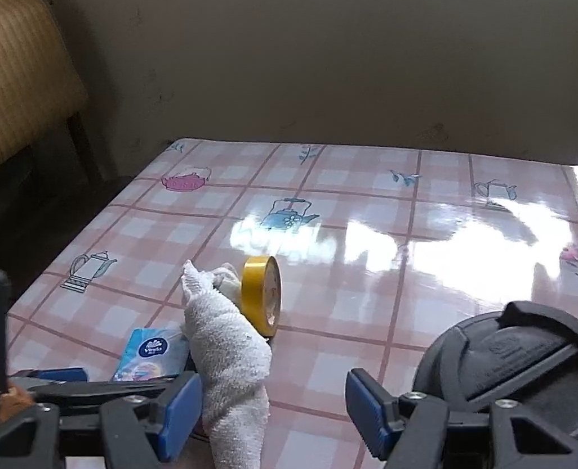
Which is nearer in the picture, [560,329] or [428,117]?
[560,329]

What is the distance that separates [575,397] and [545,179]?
16.08 inches

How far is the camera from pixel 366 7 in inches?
36.11

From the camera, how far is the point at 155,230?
0.45m

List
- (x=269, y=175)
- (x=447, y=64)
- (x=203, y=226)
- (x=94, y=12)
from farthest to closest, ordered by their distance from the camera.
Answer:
(x=94, y=12), (x=447, y=64), (x=269, y=175), (x=203, y=226)

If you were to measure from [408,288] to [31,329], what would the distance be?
34.9 centimetres

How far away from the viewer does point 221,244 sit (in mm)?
411

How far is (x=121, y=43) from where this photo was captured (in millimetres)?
1092

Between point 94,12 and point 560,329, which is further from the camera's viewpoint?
point 94,12

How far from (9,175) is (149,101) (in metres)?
0.48

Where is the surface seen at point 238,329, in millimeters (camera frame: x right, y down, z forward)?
(-32, 60, 258)

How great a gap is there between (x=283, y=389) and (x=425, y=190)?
0.28 metres

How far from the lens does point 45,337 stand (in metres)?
0.33

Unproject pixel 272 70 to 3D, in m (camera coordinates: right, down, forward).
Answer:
(-0.040, -0.447, 1.070)

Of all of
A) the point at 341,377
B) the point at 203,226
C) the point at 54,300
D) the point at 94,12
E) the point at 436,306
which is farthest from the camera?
the point at 94,12

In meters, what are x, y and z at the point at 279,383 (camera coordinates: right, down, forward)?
(-0.006, 0.103, 0.277)

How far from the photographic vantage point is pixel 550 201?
0.40 meters

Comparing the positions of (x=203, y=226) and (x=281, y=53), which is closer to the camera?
(x=203, y=226)

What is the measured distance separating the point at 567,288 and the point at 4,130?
109.1cm

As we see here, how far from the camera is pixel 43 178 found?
139.2 centimetres

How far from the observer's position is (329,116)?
3.659 ft

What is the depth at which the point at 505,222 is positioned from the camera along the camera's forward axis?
38.6 cm

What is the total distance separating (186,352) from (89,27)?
1206 millimetres
